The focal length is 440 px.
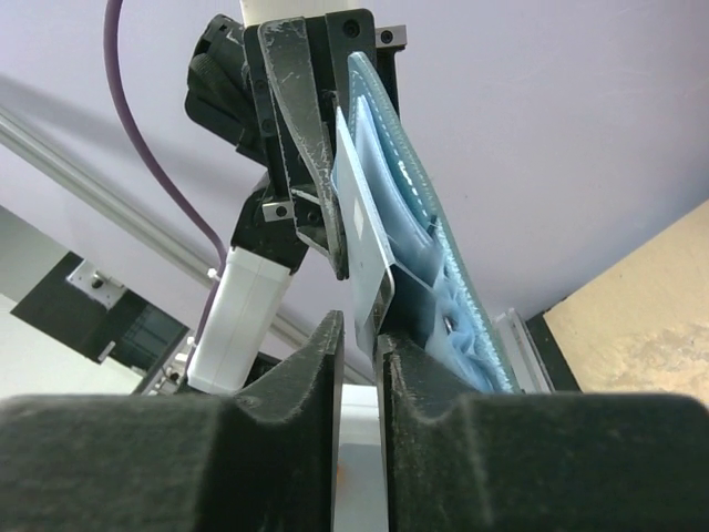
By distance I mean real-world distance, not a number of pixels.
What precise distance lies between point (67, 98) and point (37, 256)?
8.549 ft

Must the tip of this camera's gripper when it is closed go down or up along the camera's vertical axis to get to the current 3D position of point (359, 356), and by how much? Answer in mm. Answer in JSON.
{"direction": "down", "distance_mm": 142}

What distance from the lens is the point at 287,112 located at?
189 millimetres

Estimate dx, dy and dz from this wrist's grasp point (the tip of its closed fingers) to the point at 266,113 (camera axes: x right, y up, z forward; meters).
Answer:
(-0.046, 0.094, 0.064)

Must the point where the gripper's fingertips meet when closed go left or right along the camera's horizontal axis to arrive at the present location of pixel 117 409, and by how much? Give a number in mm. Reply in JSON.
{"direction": "left", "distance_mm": 18}

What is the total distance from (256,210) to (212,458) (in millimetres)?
297

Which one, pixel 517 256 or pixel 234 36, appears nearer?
pixel 234 36

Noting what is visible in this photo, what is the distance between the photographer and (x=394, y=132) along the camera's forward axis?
0.111 meters

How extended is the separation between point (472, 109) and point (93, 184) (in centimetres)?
55.7

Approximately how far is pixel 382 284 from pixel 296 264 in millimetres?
242

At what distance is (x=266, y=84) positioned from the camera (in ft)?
0.682

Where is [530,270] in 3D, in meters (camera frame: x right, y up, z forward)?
(0.273, 0.002, 0.704)

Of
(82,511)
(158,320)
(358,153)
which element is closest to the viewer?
(82,511)

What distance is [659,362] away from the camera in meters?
0.505

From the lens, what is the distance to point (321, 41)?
0.634 ft

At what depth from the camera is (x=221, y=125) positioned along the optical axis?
295 mm

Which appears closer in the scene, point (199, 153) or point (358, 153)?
point (358, 153)

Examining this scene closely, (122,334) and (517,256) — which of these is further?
(122,334)

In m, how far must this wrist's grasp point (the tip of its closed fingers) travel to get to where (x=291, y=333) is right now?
0.652

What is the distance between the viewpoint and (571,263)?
2.262 ft

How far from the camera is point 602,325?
1.969 feet

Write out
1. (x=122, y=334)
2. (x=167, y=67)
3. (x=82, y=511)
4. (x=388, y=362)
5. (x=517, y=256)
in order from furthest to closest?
(x=122, y=334) → (x=517, y=256) → (x=167, y=67) → (x=388, y=362) → (x=82, y=511)

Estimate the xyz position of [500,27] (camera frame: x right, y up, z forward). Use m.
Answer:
(0.169, 0.300, 0.527)

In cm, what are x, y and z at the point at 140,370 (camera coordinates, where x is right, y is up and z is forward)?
(-154.6, -68.8, 300.9)

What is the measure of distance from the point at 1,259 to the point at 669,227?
3.215 m

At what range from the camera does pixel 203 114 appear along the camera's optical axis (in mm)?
293

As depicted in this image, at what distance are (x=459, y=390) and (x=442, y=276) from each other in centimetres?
3.0
